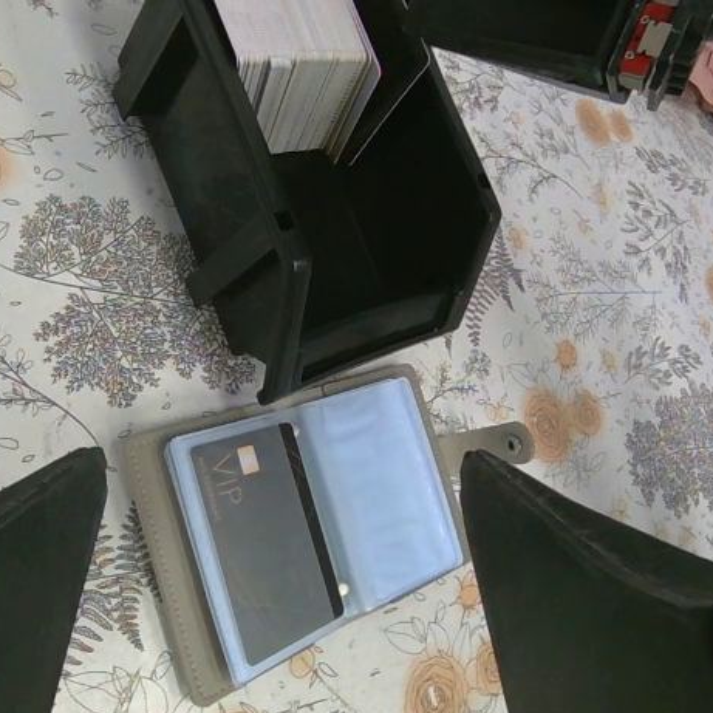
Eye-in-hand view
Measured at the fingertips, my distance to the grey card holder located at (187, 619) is 12.6 cm.
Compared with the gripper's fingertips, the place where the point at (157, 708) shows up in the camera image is lower.
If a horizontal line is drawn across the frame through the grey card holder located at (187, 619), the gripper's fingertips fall above it.
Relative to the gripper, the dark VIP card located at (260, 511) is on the left.
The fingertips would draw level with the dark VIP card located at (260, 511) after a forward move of 4.9 cm.
